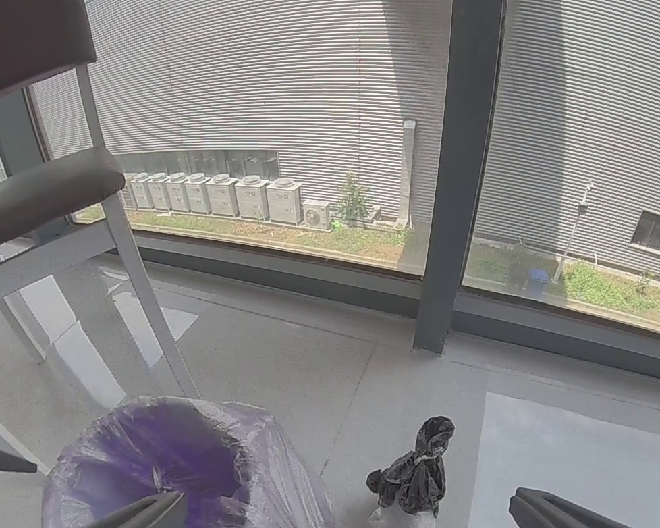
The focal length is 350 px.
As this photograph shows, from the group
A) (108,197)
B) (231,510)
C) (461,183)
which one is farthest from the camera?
(461,183)

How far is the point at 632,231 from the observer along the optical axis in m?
0.532

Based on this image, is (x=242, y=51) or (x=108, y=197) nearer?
(x=108, y=197)

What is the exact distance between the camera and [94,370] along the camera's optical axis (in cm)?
68.4

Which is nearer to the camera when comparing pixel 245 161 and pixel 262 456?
pixel 262 456

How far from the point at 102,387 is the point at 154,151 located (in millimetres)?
633

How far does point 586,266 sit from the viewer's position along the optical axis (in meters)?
0.607

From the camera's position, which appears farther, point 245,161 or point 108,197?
point 245,161

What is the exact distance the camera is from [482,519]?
0.392 metres

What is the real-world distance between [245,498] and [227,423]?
0.079 metres

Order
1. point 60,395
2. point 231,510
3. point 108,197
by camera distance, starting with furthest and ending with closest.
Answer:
1. point 60,395
2. point 108,197
3. point 231,510

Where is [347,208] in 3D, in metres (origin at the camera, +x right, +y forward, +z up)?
(0.037, 0.777, 0.121)

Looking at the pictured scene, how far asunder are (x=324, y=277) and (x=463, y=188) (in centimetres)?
41.4

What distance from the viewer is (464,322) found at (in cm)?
70.2

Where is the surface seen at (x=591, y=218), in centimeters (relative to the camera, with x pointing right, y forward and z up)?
(48.3, 56.5, 10.2)

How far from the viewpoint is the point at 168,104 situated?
82.1 cm

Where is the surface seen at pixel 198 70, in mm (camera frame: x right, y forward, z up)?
(-294, 738, 443)

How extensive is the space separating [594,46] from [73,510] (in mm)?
899

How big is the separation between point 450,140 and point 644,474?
0.614 m

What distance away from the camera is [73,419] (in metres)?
0.572

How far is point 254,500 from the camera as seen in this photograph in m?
0.247

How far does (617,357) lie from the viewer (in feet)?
1.847

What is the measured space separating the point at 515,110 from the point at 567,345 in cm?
46.0
